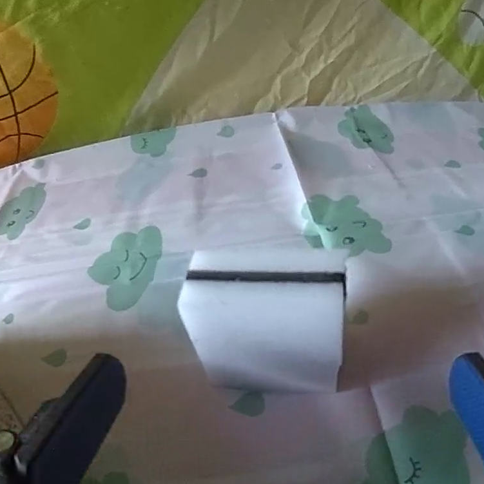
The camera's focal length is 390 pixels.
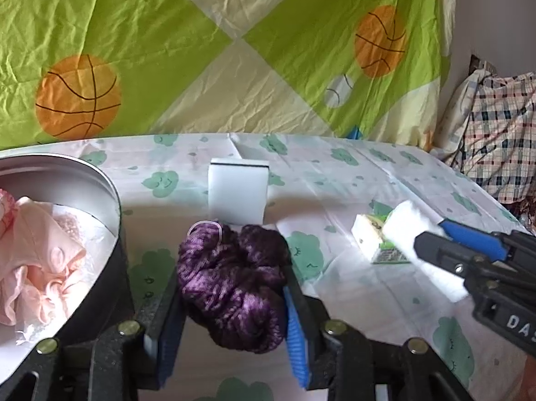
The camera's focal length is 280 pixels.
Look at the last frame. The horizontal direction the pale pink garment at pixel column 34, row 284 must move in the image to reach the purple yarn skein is right.
